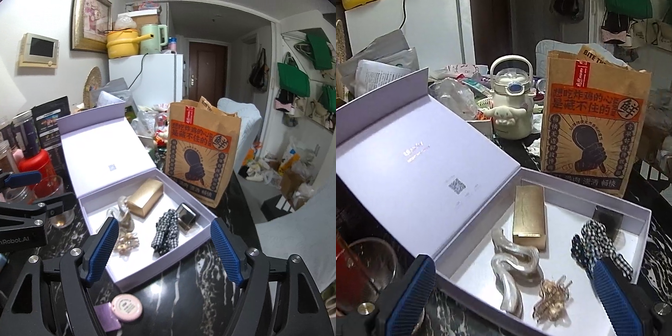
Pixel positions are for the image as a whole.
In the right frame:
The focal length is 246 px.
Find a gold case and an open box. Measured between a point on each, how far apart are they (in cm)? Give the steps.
Gold case: pixel (529, 217), depth ≈ 33.9 cm
Open box: pixel (641, 211), depth ≈ 31.9 cm
Offset across the image ≈ 16.3 cm
Depth offset = 33.9 − 31.9 = 2.0 cm
Straight-line distance = √(offset across the image² + depth offset²) = √(16.3² + 2.0²) = 16.4 cm
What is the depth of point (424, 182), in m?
0.314
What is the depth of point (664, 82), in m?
1.760
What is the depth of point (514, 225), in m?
0.328
